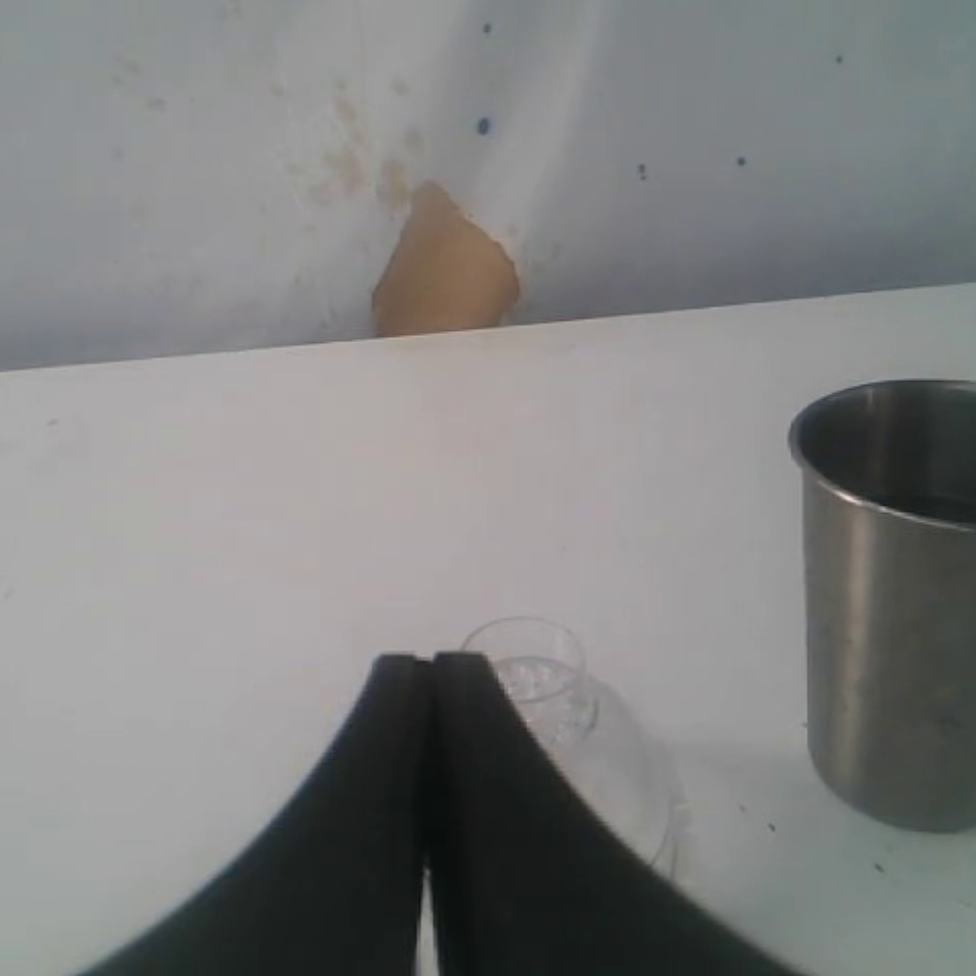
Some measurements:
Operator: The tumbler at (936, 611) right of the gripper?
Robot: yep
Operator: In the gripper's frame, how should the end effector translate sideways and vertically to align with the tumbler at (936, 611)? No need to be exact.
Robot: right 14 cm, down 7 cm
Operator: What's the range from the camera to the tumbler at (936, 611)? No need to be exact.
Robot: 28 cm
